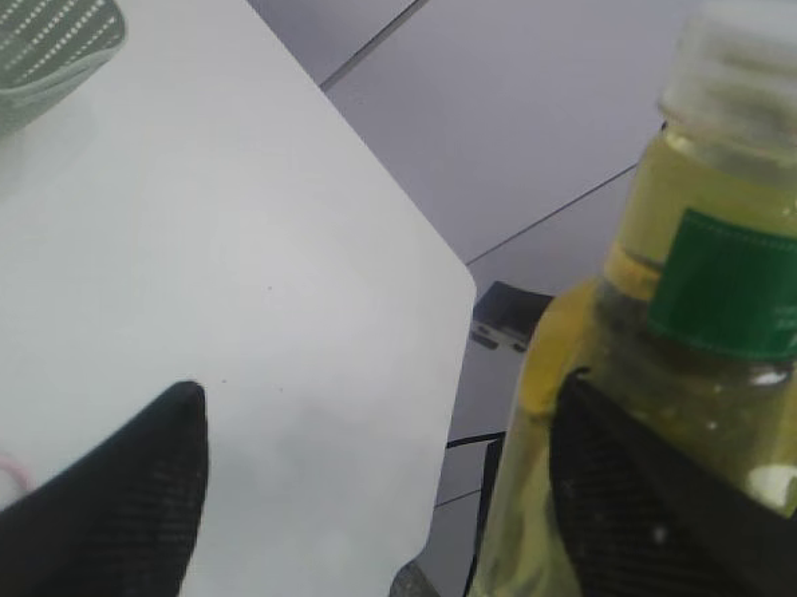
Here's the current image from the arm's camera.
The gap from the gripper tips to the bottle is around 4.9 centimetres.
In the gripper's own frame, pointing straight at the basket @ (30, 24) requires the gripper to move up.
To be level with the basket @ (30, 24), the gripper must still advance 30.0 centimetres.
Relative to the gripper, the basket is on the left.
